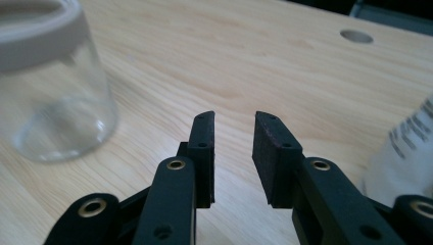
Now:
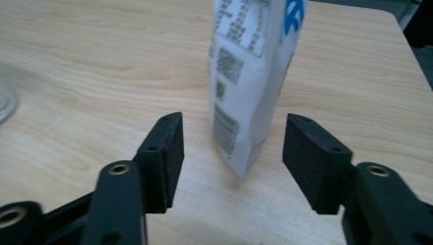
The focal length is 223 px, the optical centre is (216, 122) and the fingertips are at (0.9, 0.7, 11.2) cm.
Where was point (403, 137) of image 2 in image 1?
out of view
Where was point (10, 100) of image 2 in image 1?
[109, 114]
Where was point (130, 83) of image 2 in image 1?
[237, 116]
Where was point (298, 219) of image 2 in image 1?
out of view
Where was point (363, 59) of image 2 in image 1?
out of view
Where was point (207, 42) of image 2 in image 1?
[318, 75]
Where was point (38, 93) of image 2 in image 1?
[137, 111]
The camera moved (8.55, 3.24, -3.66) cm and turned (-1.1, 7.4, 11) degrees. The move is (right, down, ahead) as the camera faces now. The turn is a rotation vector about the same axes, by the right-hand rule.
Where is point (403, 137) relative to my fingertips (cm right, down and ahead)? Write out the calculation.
Match in image 1: out of view, so can't triangulate
Depth by eye: about 19.4 cm
Right of the camera: about 16.5 cm
Down from the camera: about 1.3 cm
Offset = (right, down, depth) - fingertips = (16.5, 1.3, 19.4) - (0.9, 0.7, 11.2) = (15.6, 0.6, 8.2) cm
Would closing now pinch that exact spot? no
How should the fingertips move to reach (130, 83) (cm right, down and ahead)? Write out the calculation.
Match in image 1: (237, 116)
Lens distortion: small
Corrected for the turn = (237, 116) rotated by (1.1, -7.4, -11) degrees = (206, 111)
Disparity in x = 206 - 130 = 76 px
Pixels from centre = 206 - 216 = -10 px
Depth = (focal length * move right - pixels from centre * move ahead) / disparity = (223 * 8.55 - (-10) * (-3.66)) / 76 = (1906.65 - 36.6) / 76 = 1870.05 / 76 = 24.6 cm
Right of the camera = (x - centre x) * depth / focal length = (130 - 216) * 24.6 / 223 = -9.5 cm
Down from the camera = (y - centre y) * depth / focal length = (83 - 122) * 24.6 / 223 = -4.3 cm
Offset = (right, down, depth) - fingertips = (-9.5, -4.3, 24.6) - (0.9, 0.7, 11.2) = (-10.4, -5.0, 13.4) cm
Would closing now pinch that exact spot? no
